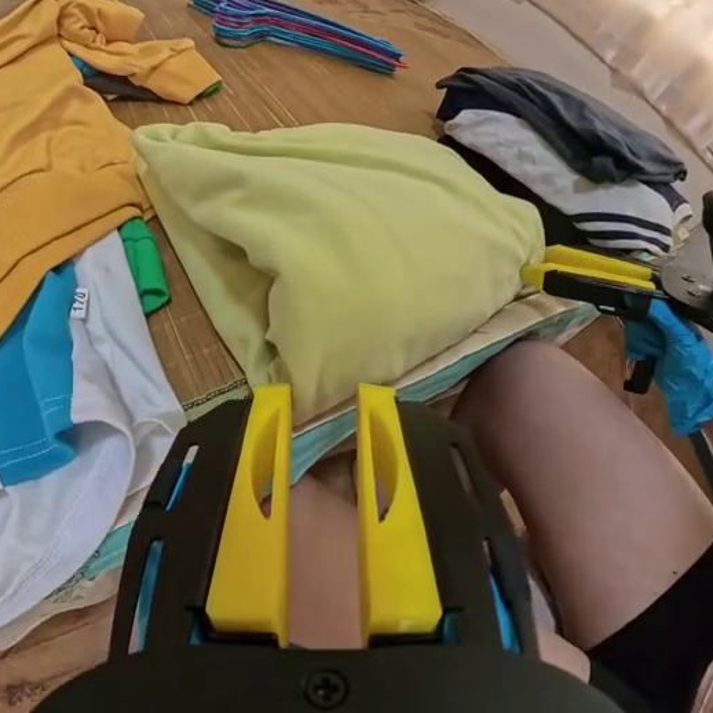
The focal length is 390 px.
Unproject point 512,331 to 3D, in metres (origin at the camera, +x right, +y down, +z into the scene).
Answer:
(0.141, -0.025, 0.335)

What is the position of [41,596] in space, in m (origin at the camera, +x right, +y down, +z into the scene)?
(-0.175, 0.129, 0.143)

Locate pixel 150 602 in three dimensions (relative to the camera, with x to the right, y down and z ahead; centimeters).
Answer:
(-3.9, 4.6, 5.7)

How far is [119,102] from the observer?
1.134 ft

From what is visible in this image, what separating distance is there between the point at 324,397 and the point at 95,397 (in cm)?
12.1

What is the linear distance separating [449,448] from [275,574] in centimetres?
5.3

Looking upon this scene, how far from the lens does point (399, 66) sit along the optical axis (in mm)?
622

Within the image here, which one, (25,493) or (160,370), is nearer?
(25,493)

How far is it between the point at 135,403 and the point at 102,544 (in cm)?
8.2

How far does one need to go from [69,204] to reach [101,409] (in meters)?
0.171

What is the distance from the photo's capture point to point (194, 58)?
1.222ft

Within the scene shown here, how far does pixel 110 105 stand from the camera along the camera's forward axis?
0.339 m

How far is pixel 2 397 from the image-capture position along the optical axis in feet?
0.538

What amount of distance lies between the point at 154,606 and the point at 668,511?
381 mm

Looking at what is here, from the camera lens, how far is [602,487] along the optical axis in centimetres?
28.2

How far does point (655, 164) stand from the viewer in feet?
1.296

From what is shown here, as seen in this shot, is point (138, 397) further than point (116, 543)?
Yes

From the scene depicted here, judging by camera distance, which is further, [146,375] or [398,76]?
[398,76]

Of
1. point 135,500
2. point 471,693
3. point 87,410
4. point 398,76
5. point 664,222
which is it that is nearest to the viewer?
point 471,693

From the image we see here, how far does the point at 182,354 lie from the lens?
234 mm

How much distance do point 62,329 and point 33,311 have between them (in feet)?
0.075

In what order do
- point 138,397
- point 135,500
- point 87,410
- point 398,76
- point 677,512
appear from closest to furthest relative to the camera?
1. point 87,410
2. point 135,500
3. point 138,397
4. point 677,512
5. point 398,76

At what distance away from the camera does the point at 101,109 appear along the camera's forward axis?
0.289m
